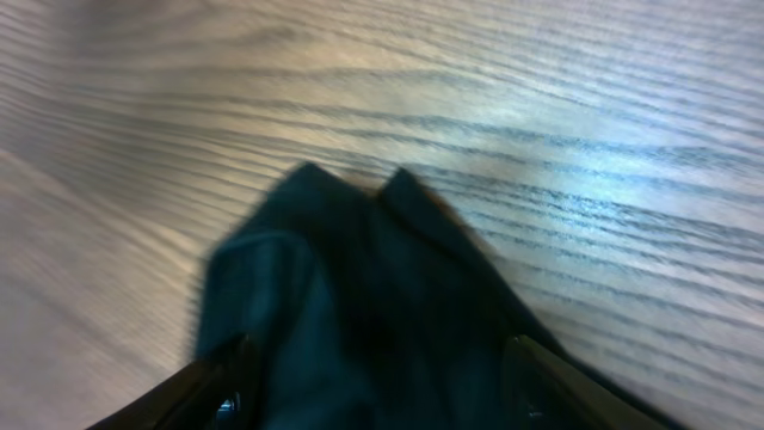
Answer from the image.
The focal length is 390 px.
<question>How far forward is the black garment @ [380, 314], measured from the fingertips along where the gripper points, in inches?</question>
<answer>approx. 2.4 in</answer>
<question>For this frame, decide whether the end effector is aligned with the black garment @ [380, 314] to within 0.9 in.</question>
<answer>nope</answer>
